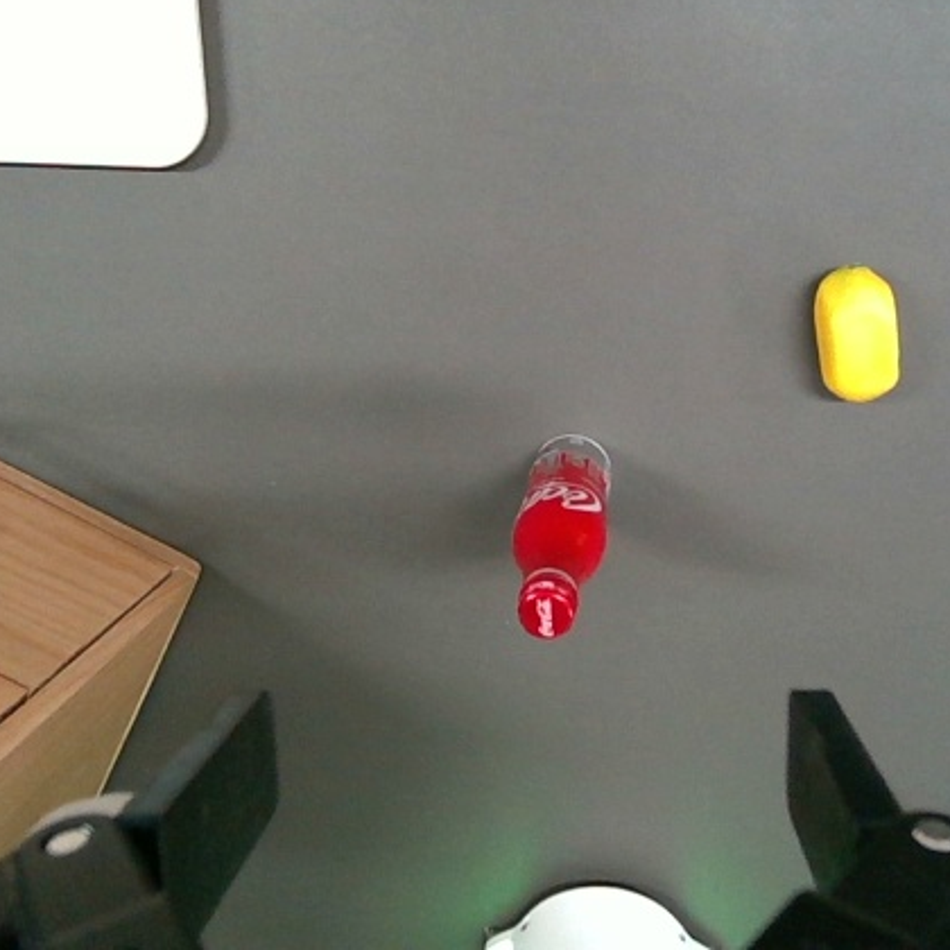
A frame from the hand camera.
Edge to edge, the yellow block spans 1.7 in.
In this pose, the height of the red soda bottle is 7.3 in.
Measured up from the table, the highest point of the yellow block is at 1.7 in.
